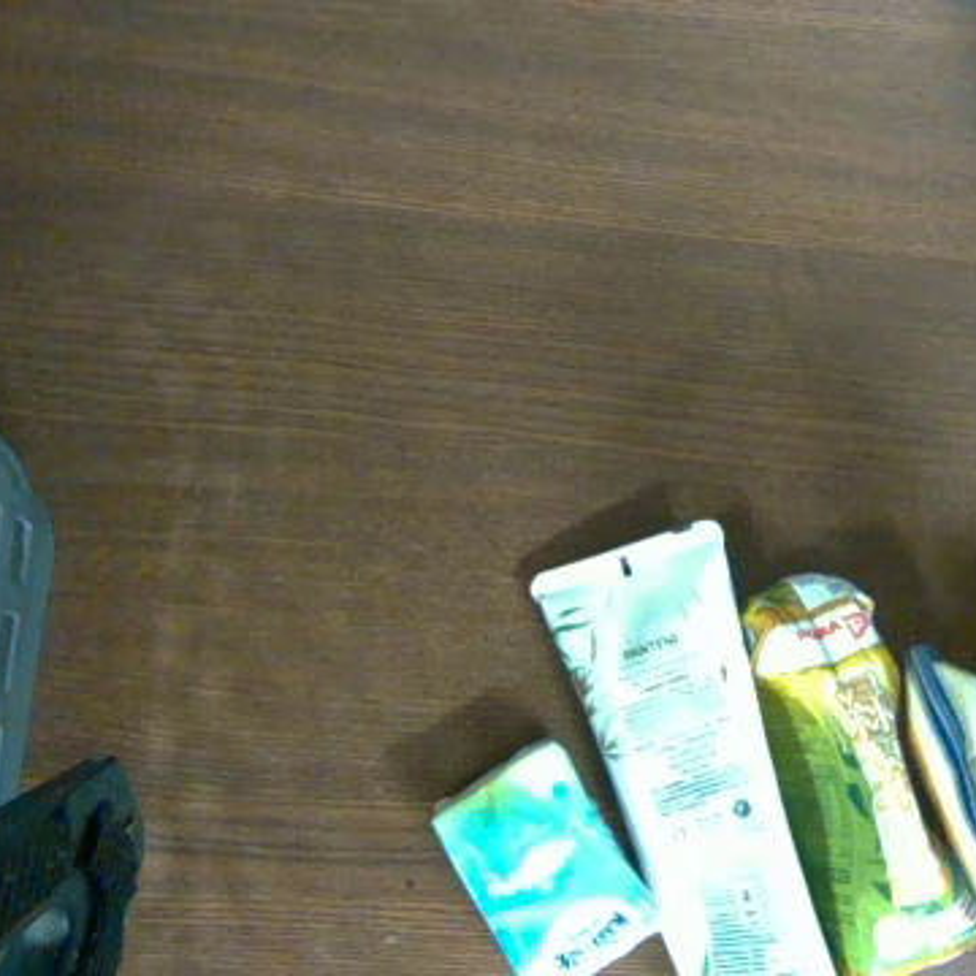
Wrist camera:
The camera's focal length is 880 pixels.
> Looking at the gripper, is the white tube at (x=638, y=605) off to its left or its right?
Right.
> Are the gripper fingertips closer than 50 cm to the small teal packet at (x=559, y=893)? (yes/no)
Yes.
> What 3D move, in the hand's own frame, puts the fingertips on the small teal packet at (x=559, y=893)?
0.6 cm to the left, 18.8 cm down, 14.1 cm forward.
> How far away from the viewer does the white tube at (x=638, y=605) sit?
About 33.7 cm.
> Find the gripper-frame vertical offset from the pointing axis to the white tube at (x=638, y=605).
11.6 cm down.
